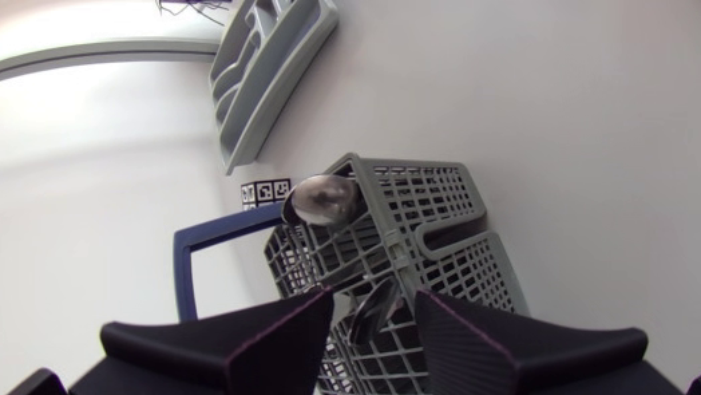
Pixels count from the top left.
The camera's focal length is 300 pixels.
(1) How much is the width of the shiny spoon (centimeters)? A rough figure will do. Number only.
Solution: 4
